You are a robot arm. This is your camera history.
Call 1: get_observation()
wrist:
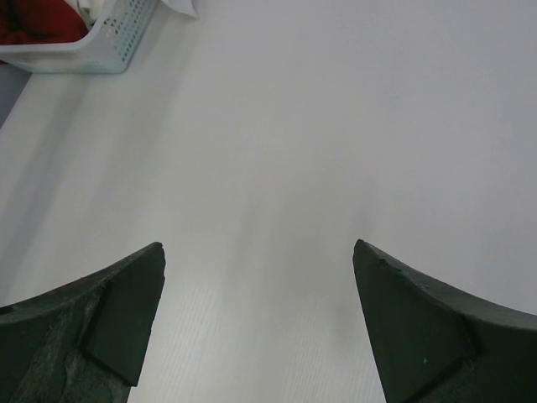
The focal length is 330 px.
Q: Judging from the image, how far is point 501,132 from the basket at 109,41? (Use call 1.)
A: roughly 580 millimeters
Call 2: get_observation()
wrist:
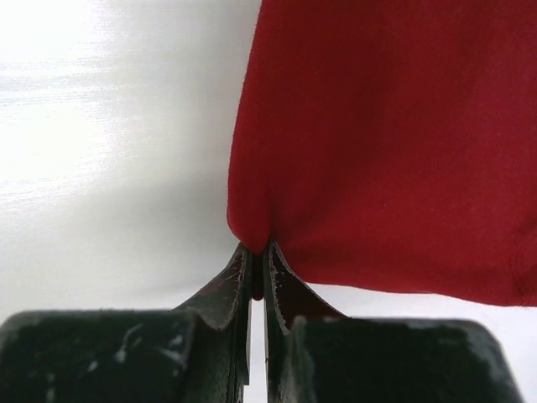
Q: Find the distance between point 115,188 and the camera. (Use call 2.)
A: roughly 122 millimeters
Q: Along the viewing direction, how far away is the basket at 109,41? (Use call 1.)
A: roughly 534 millimeters
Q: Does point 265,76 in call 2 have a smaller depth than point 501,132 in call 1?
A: yes
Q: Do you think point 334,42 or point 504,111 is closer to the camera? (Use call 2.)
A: point 334,42
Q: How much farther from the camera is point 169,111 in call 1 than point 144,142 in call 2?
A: 415 millimeters
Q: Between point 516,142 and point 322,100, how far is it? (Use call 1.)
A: roughly 231 millimeters
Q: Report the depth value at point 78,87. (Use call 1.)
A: roughly 636 millimeters
